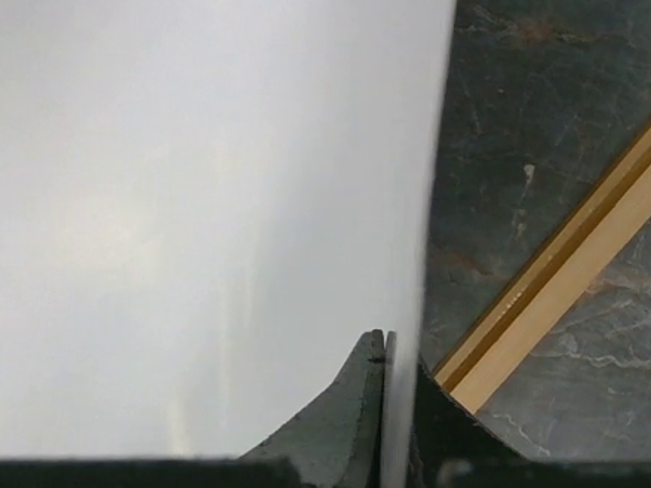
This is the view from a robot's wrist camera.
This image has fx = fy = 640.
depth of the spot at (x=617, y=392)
28.4 cm.
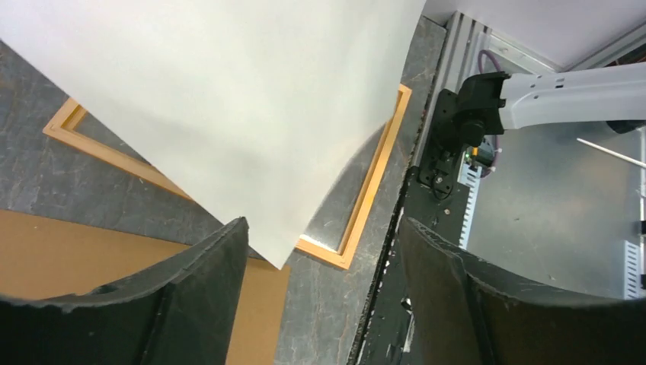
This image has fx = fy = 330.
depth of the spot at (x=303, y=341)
44.2 cm.
